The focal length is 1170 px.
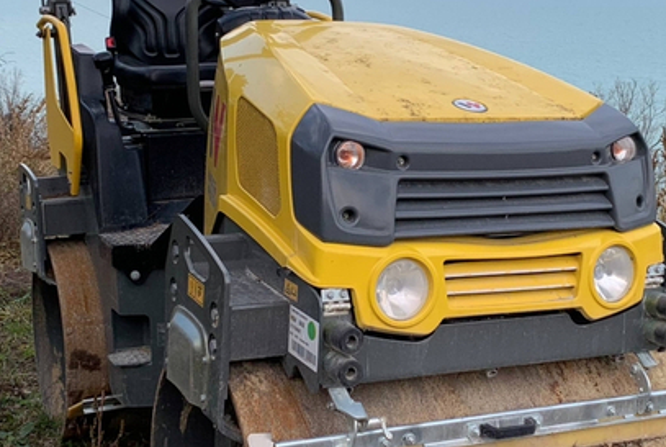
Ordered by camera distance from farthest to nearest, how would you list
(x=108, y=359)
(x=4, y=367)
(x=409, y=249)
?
(x=4, y=367), (x=108, y=359), (x=409, y=249)

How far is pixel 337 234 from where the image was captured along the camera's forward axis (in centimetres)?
285

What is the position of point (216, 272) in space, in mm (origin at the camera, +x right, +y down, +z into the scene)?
(-298, 124, 3021)

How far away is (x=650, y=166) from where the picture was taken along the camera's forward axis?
324 centimetres

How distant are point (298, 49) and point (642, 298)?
121cm

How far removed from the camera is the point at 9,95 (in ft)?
34.3

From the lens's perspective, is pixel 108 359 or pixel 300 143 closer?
pixel 300 143

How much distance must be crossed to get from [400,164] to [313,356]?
1.70 feet

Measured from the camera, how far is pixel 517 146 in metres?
3.03

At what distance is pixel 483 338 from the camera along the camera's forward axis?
302cm

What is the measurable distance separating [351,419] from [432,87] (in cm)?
95

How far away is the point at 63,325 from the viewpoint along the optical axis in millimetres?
4583

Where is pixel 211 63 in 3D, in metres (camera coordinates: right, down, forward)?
(-0.48, -0.63, 4.59)

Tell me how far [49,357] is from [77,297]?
65 cm

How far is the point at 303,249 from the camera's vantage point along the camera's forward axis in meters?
2.92

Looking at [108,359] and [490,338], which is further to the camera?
[108,359]

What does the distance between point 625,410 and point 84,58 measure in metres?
2.72

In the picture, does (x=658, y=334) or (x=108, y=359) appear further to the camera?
(x=108, y=359)

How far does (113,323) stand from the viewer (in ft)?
14.9

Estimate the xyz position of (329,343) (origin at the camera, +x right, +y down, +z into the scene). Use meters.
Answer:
(-0.01, 0.28, 2.83)

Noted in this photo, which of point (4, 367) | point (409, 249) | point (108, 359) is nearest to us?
point (409, 249)

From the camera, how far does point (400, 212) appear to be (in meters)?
2.91

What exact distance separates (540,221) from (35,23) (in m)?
2.87
